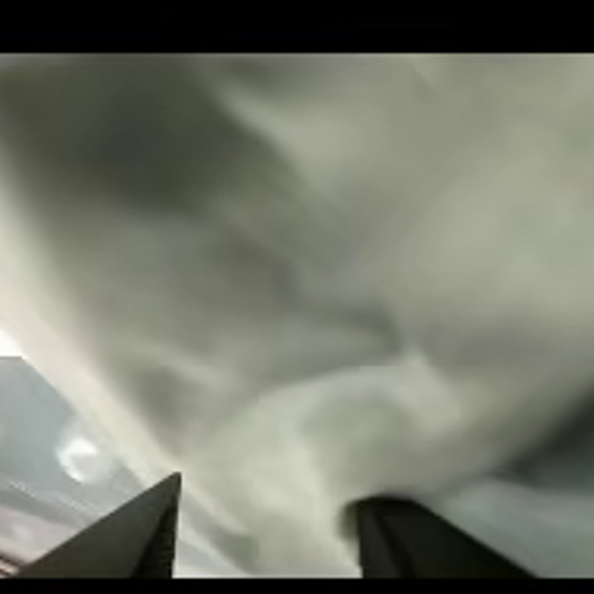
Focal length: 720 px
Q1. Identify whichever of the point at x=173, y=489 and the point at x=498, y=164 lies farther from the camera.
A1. the point at x=173, y=489

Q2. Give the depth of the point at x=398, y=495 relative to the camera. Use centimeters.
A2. 18.0 cm

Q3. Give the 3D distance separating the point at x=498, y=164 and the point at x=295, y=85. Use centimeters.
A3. 3.7 cm

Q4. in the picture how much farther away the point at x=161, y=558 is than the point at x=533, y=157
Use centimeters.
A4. 5.2 cm

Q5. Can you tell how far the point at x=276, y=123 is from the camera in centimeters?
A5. 13.2 cm

